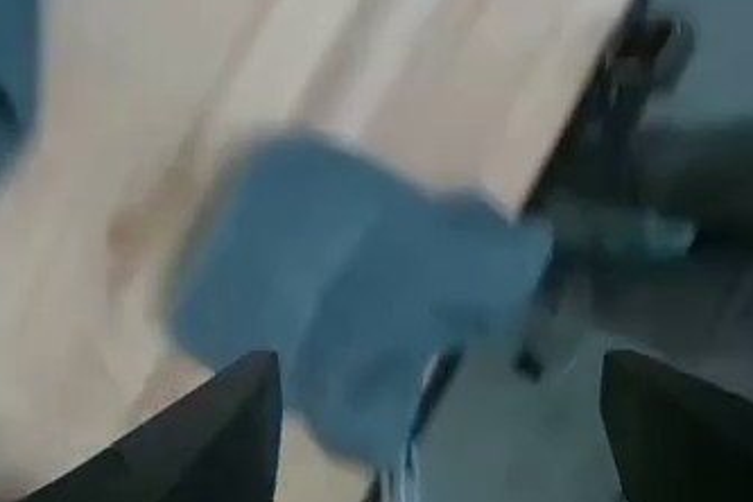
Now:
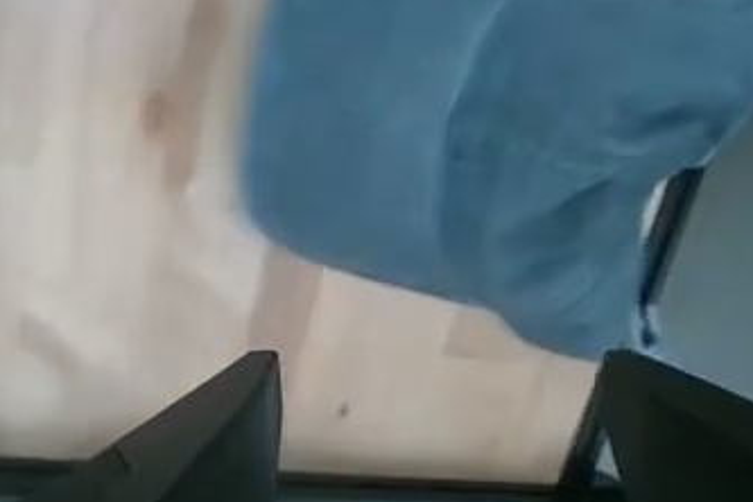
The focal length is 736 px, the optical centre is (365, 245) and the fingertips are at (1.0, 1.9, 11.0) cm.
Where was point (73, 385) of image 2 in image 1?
out of view
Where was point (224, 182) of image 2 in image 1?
[149, 296]
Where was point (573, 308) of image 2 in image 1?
[368, 433]
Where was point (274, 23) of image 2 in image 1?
[225, 198]
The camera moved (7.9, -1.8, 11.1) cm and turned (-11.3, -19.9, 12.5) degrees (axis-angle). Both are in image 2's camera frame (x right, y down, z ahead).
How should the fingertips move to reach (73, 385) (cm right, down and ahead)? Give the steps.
In image 1: out of view, so can't triangulate
Depth by eye ~ 30.2 cm
Right of the camera = (x - centre x) * depth / focal length = (73 - 365) * 30.2 / 736 = -12.0 cm
Down from the camera = (y - centre y) * depth / focal length = (385 - 245) * 30.2 / 736 = 5.7 cm
From the fingertips = (right, down, depth) - fingertips = (-12.0, 5.7, 30.2) - (1.0, 1.9, 11.0) = (-13.0, 3.8, 19.2) cm
Between the fingers? no
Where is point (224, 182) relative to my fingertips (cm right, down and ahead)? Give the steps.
In image 1: (149, 296)
Lens distortion: small
Without the rotation = (149, 296) rotated by (11.3, 19.9, -12.5) degrees = (409, 167)
Disparity in x = 409 - 224 = 185 px
Pixels from centre = 409 - 365 = 44 px
Depth = (focal length * move right - pixels from centre * move ahead) / disparity = (736 * 7.9 - 44 * 11.1) / 185 = (5814.4 - 488.4) / 185 = 5326 / 185 = 28.8 cm
Right of the camera = (x - centre x) * depth / focal length = (224 - 365) * 28.8 / 736 = -5.5 cm
Down from the camera = (y - centre y) * depth / focal length = (182 - 245) * 28.8 / 736 = -2.5 cm
From the fingertips = (right, down, depth) - fingertips = (-5.5, -2.5, 28.8) - (1.0, 1.9, 11.0) = (-6.5, -4.4, 17.8) cm
Between the fingers? no
